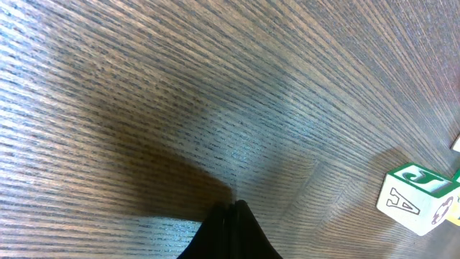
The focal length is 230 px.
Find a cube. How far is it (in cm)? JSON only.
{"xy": [419, 193], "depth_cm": 14.0}
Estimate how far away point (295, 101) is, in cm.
9.4
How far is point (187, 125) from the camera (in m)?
0.077
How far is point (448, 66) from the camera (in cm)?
14.1
